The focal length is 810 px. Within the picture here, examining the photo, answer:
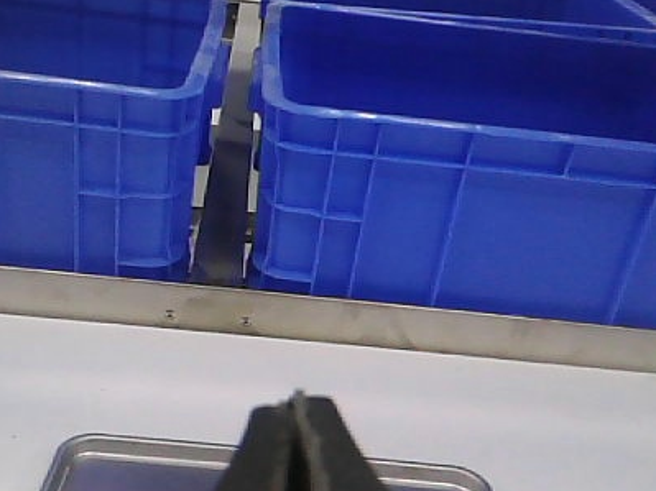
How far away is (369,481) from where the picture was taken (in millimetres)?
90

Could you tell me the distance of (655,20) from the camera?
35.68 inches

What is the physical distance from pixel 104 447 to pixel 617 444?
12.61 inches

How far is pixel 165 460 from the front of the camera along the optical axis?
0.445 m

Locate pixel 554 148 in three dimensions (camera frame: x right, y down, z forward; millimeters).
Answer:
(152, -65, 555)

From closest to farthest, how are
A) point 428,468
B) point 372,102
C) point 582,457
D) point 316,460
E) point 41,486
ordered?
point 316,460 → point 41,486 → point 428,468 → point 582,457 → point 372,102

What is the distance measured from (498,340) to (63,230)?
1.084ft

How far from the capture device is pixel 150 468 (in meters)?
0.436

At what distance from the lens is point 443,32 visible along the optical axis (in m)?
0.815

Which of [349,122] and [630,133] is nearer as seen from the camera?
[349,122]

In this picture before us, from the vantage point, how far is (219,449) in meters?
0.449

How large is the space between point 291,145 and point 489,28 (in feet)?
1.183

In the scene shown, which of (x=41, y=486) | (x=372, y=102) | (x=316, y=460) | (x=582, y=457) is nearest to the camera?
(x=316, y=460)

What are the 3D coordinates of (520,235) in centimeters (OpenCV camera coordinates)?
(13.7, -0.7, 58.9)

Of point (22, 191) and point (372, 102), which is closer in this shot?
point (22, 191)

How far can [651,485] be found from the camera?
1.623 feet

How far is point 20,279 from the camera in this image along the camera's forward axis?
0.577m

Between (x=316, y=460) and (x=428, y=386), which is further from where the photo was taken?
(x=428, y=386)

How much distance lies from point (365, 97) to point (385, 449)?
44.2 centimetres

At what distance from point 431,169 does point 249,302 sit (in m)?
0.163

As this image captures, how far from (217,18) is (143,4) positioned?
11.6cm

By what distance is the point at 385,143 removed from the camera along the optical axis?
54.8 cm

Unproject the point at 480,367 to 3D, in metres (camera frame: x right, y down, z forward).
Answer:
(0.112, 0.089, 0.604)
